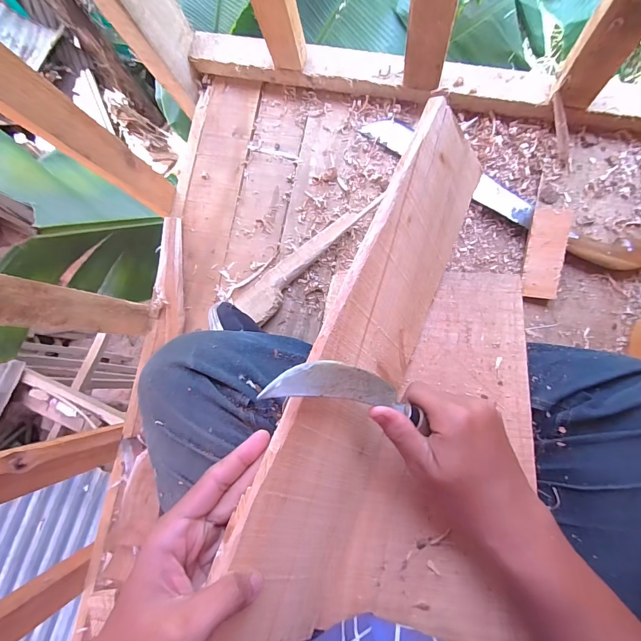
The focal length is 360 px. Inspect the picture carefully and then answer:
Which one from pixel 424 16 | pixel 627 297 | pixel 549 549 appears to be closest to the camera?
pixel 549 549

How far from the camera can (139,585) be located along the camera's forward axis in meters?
0.208

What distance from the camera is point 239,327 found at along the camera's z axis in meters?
0.491

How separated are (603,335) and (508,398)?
26.3 cm

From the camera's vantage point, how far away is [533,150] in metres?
0.522

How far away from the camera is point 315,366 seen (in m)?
0.232

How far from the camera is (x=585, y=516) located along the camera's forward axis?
310mm

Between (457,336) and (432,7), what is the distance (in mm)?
367

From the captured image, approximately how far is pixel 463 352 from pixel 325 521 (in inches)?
7.82

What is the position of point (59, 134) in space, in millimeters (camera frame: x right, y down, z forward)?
(-282, -201, 401)

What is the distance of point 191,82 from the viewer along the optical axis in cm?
60.3

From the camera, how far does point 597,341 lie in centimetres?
48.9

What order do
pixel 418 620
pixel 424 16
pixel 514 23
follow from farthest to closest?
pixel 514 23 > pixel 424 16 > pixel 418 620

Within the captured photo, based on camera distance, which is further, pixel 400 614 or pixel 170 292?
pixel 170 292

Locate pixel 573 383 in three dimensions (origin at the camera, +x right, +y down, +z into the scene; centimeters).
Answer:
(23.8, 6.0, 33.7)

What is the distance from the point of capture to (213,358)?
357mm

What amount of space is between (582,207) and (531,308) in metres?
0.163

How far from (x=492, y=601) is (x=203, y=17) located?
1569mm

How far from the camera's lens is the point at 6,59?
0.345 m

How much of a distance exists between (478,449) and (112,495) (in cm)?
59.1

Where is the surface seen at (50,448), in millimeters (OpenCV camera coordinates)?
(-353, 167, 492)

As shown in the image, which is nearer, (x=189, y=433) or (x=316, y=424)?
(x=316, y=424)
